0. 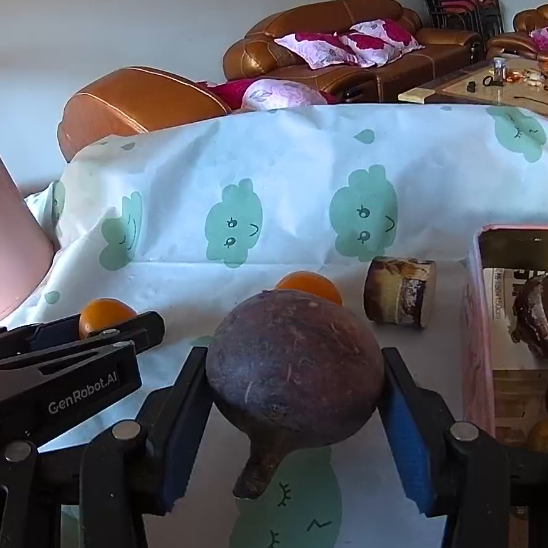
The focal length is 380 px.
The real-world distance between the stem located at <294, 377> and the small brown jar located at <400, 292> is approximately 99 mm.
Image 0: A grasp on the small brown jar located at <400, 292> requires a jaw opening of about 33 mm.
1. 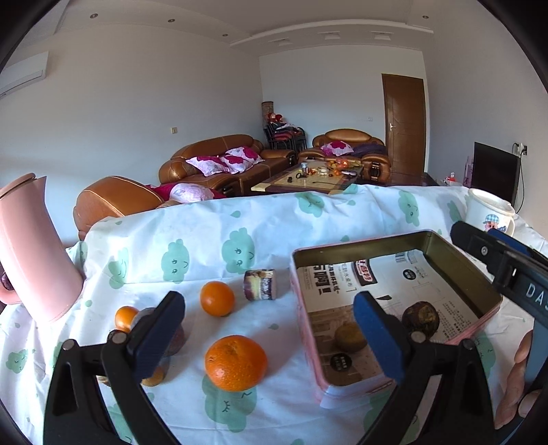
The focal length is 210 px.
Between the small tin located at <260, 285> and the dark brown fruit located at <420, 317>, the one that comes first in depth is the dark brown fruit.
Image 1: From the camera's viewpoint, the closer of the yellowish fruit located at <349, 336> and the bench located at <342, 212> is the yellowish fruit.
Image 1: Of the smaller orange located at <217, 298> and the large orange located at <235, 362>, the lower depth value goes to the large orange.
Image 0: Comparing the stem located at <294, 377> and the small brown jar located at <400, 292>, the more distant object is the small brown jar.
